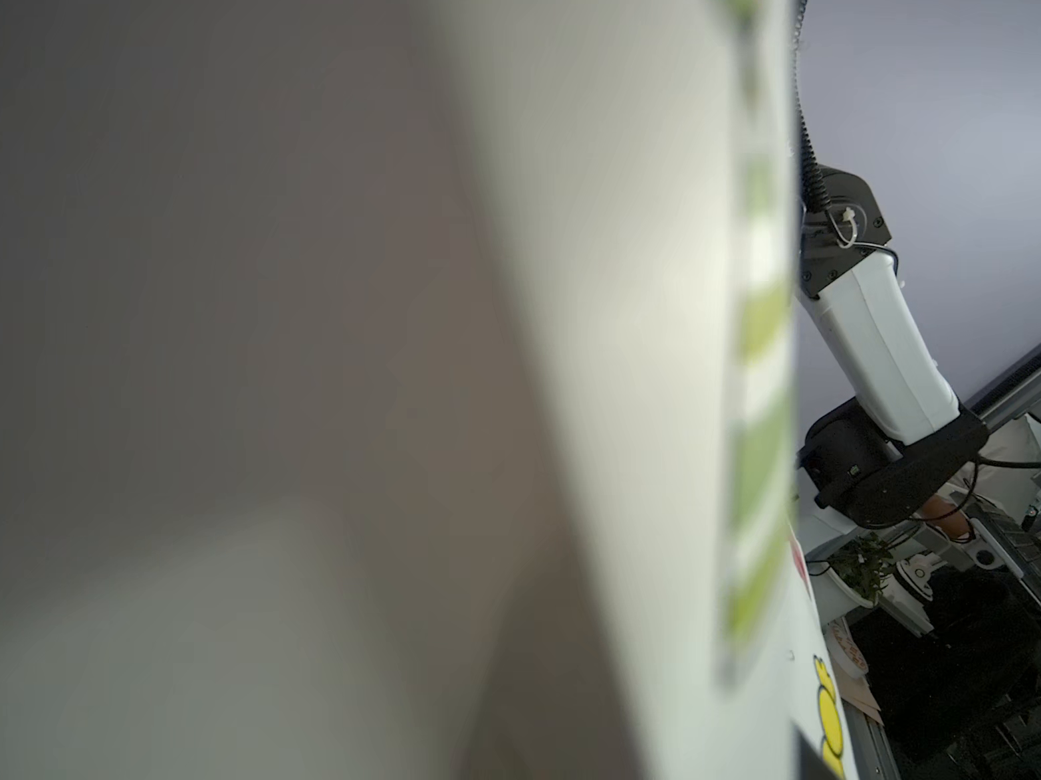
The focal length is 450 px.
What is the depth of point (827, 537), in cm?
43.6
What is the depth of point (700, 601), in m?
0.197
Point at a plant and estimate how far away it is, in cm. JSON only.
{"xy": [863, 562], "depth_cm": 79.5}
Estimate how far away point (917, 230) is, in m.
0.612
